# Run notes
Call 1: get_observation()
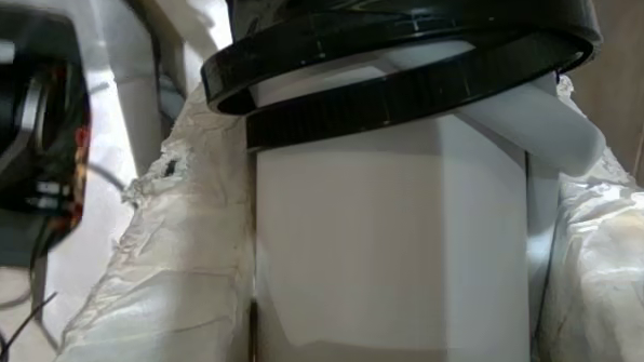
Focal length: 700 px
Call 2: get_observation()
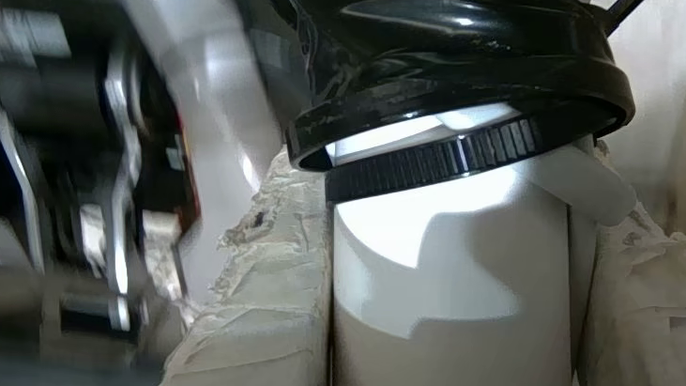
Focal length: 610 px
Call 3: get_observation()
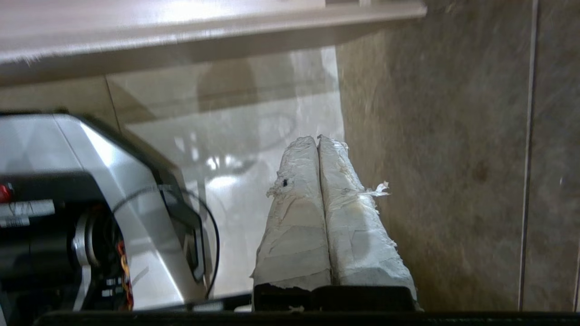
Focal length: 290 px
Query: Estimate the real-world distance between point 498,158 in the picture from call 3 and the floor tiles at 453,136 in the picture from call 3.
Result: Roughly 81 millimeters.
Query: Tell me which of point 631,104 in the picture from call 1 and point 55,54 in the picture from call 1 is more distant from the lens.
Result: Point 55,54 in the picture from call 1 is the more distant one.
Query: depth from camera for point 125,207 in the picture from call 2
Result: 708 millimeters.
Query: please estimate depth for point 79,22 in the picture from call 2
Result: Depth: 538 millimeters.
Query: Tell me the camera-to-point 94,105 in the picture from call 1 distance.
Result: Close to 841 millimeters.
